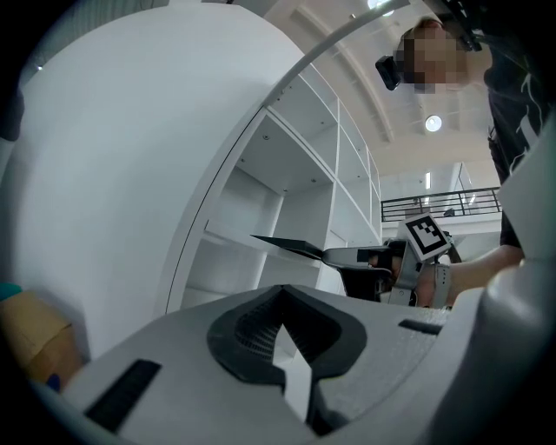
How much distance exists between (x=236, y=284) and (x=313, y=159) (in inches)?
17.82

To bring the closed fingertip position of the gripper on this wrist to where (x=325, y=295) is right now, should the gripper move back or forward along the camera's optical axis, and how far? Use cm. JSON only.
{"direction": "back", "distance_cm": 2.2}

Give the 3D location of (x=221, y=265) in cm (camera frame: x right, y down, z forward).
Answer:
(-18.2, 14.1, 38.9)

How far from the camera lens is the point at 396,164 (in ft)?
12.34

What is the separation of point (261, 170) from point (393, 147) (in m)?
5.96

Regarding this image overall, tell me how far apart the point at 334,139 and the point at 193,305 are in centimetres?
75.7

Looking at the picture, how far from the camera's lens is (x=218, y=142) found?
17.0 cm

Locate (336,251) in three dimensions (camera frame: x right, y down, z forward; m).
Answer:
(0.091, 0.048, 0.195)

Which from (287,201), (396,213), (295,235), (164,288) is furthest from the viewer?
(396,213)

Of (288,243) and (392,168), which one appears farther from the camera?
(392,168)

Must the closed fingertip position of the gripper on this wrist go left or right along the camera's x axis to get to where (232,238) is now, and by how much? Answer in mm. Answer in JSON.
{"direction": "left", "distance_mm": 72}

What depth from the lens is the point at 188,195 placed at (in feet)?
0.47

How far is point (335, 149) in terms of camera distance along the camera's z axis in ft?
1.37

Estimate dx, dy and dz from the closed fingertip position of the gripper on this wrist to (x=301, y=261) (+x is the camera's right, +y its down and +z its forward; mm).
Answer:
(40, 29, 154)

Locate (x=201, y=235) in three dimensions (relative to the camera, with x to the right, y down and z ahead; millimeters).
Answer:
(-95, 17, 147)

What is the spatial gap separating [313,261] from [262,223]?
0.26 metres

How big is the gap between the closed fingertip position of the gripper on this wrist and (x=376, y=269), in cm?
13.7

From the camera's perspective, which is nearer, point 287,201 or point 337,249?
point 337,249

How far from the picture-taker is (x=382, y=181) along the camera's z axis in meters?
4.31

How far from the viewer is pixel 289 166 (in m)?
0.36

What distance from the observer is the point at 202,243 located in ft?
1.17

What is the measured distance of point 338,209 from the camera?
21.25 inches

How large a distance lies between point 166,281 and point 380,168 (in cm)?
593.8

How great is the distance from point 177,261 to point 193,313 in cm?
9.4

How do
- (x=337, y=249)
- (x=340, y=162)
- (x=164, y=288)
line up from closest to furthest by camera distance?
(x=164, y=288) → (x=337, y=249) → (x=340, y=162)

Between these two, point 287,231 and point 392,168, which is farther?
point 392,168

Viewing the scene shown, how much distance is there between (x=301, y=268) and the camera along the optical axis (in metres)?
0.34
